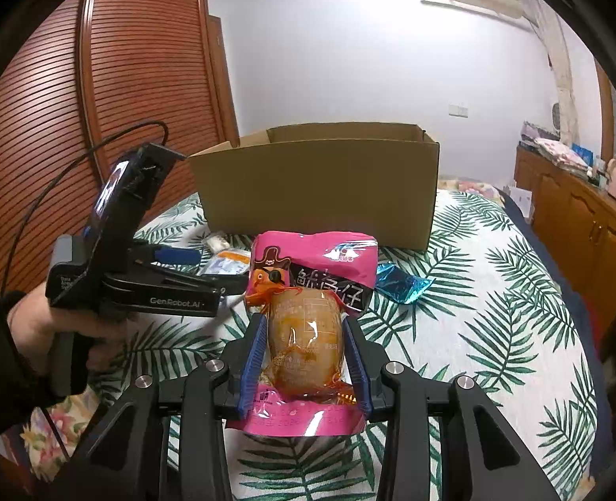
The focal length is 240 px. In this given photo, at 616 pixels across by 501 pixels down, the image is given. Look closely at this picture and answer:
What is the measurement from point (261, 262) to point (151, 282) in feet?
0.239

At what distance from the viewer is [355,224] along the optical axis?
27.0 centimetres

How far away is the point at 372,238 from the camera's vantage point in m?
0.136

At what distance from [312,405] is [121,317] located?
13.3 cm

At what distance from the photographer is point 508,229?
0.904 ft

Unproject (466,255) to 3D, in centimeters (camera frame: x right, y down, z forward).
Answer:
(18.7, 0.4, 24.2)

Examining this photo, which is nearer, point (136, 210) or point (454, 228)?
point (136, 210)

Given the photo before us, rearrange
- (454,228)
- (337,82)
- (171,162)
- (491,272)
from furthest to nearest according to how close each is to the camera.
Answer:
1. (337,82)
2. (454,228)
3. (491,272)
4. (171,162)

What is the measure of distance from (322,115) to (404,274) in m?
2.029

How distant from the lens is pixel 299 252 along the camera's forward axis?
132 mm

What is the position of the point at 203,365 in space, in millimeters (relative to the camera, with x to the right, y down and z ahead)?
(-37, 41, 74)

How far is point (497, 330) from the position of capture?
153mm

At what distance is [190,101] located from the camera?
89.4cm

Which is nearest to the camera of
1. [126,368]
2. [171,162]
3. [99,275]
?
[99,275]

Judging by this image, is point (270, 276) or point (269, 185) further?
point (269, 185)

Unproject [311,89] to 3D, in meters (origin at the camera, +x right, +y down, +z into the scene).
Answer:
(0.038, -1.374, 1.740)

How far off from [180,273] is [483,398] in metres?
0.189

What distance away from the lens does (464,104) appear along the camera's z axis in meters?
1.392

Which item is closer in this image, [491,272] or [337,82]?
[491,272]

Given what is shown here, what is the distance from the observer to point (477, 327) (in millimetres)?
161

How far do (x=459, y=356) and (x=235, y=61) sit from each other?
2.576m

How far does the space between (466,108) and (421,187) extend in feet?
6.534

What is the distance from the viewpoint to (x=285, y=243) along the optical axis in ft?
0.445
